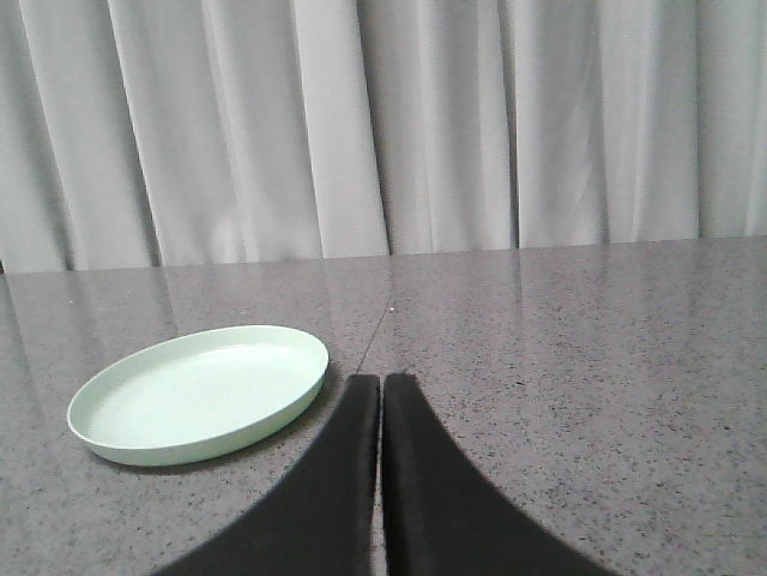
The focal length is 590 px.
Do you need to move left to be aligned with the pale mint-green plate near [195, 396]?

yes

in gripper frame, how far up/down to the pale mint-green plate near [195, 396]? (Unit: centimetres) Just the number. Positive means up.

-18.2

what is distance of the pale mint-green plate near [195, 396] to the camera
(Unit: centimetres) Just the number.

45.0

